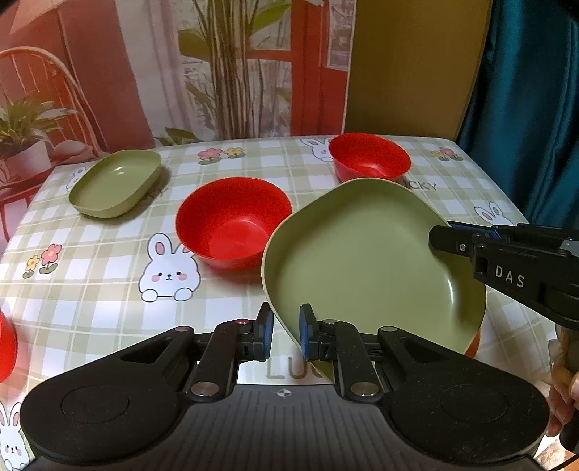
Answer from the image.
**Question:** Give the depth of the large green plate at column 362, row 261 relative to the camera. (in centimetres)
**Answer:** 19.2 cm

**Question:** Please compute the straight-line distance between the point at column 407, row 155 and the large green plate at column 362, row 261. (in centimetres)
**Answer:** 24.7 cm

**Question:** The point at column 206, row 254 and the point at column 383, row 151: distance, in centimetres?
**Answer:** 30.2 cm

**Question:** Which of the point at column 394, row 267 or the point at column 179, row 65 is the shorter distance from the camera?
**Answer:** The point at column 394, row 267

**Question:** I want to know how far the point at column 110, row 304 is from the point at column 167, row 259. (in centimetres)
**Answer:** 8.7 cm

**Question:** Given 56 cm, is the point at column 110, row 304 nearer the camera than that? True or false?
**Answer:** True

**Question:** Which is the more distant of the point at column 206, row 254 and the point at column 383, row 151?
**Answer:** The point at column 383, row 151

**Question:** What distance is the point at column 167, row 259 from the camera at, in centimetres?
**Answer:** 29.4 cm

